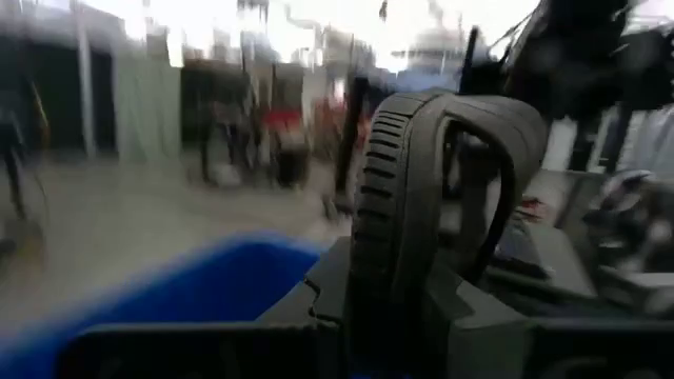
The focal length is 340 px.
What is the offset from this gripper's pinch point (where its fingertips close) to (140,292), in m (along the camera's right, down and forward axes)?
(-0.241, 0.096, 0.283)

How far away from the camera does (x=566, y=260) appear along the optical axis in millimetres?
981

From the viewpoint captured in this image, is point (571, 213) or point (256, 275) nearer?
point (256, 275)

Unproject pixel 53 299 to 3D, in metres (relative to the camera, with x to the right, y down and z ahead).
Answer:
(-1.540, 0.574, 1.811)

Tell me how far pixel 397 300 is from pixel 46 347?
400 mm

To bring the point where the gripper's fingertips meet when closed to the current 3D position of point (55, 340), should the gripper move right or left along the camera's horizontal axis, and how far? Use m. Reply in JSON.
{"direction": "left", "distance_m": 0.286}

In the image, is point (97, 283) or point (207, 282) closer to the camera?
point (207, 282)

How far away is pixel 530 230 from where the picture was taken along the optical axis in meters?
1.167

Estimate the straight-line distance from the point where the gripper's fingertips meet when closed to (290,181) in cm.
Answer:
417.7

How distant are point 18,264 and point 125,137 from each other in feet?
8.192

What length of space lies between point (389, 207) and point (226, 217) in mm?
3277

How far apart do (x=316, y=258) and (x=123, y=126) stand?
14.926 ft

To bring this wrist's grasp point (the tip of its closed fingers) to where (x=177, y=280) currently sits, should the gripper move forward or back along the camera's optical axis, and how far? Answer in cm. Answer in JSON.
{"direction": "forward", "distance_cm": 32.8}

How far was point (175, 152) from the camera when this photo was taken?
4.393 metres

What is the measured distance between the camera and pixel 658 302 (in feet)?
4.234

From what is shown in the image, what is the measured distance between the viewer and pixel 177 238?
8.697 ft

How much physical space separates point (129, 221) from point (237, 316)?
9.138ft

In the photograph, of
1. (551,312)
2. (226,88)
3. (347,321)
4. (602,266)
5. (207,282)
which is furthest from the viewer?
(226,88)

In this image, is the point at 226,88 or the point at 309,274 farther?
the point at 226,88

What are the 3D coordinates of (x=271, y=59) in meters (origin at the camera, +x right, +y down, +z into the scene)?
(-0.829, -1.602, 4.091)

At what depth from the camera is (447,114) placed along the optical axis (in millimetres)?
90

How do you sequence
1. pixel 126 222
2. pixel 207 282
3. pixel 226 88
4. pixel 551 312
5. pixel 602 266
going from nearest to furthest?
pixel 207 282 → pixel 551 312 → pixel 602 266 → pixel 126 222 → pixel 226 88

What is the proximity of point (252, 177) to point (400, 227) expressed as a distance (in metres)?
4.460

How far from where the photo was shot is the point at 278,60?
4.095 meters

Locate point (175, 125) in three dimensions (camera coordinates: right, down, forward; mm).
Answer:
(-2088, -848, 4304)

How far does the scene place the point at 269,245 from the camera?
560mm

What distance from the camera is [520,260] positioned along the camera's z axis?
0.890 m
